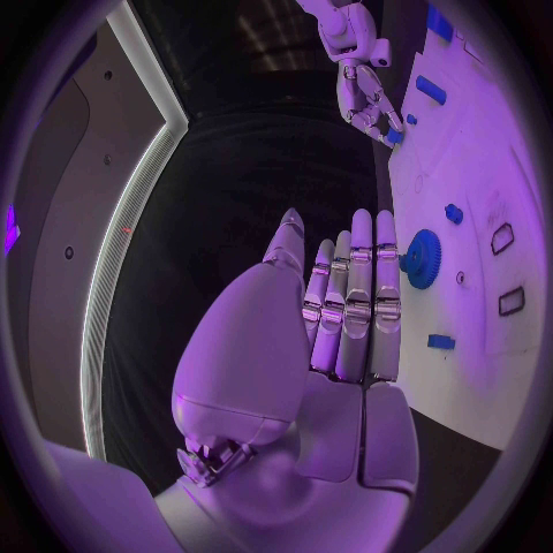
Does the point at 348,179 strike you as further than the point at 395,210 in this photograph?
Yes

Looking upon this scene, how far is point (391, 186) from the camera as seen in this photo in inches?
10.68

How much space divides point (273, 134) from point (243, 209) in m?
0.453

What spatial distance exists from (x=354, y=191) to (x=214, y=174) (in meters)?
0.757

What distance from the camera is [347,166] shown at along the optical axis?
674 mm

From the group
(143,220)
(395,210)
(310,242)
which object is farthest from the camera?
(143,220)

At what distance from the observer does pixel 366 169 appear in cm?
65.4

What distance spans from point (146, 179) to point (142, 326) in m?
0.875

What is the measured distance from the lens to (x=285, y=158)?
2.414 ft

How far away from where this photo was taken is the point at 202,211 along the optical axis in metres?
0.747

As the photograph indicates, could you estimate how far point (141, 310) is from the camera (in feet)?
2.243

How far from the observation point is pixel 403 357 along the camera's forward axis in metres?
0.165

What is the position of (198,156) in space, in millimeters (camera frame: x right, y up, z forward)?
(-549, 658, 865)

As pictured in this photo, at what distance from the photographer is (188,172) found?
33.30 inches

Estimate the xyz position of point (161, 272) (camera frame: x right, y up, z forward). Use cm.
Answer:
(-64.1, 1.6, 71.2)

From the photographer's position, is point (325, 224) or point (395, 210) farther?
point (325, 224)

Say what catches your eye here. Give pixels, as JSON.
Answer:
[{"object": "blue gear", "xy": [422, 255]}]

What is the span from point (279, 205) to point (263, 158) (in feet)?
0.925
